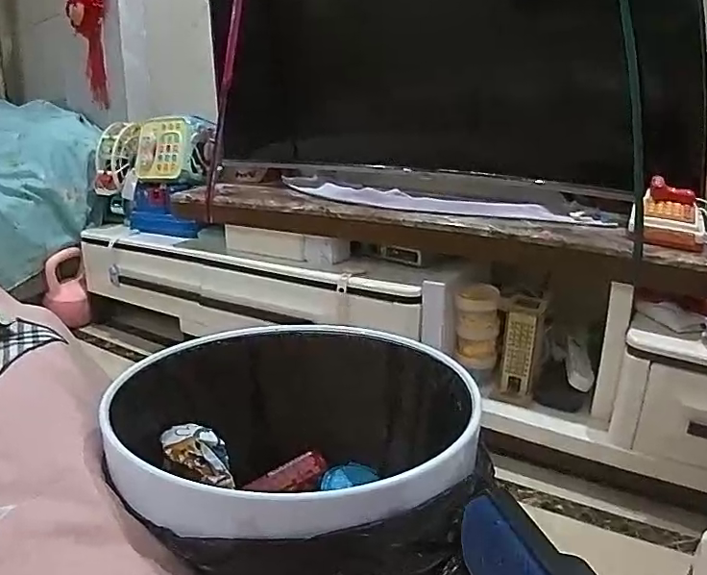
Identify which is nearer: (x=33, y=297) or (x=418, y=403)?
(x=418, y=403)

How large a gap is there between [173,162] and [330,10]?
0.642 meters

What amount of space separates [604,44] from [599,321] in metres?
0.589

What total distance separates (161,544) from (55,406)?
15.1cm

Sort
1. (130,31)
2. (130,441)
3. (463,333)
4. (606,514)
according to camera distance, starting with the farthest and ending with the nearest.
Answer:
1. (130,31)
2. (463,333)
3. (606,514)
4. (130,441)

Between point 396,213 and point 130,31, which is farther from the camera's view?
point 130,31

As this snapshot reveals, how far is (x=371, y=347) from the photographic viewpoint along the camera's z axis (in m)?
0.390

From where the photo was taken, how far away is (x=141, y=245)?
5.170 ft

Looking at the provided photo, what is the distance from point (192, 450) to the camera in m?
0.323

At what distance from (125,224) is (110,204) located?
105mm

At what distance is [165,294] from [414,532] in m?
1.432

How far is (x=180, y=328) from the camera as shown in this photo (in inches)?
62.41

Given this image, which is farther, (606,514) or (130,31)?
(130,31)

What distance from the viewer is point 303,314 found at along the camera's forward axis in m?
1.304

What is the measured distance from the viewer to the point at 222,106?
54.02 inches

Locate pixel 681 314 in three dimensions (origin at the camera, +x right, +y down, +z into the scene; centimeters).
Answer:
(60.7, 4.0, 96.2)

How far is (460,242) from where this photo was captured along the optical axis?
1099 millimetres

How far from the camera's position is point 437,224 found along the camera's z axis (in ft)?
3.672

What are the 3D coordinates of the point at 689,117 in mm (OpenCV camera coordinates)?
(636, -308, 935)

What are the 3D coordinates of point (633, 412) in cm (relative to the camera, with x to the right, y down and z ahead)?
(50.6, 20.5, 94.9)

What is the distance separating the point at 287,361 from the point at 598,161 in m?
0.920

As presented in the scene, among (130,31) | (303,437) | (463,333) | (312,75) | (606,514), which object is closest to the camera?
(303,437)

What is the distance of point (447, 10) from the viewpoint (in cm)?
116.1
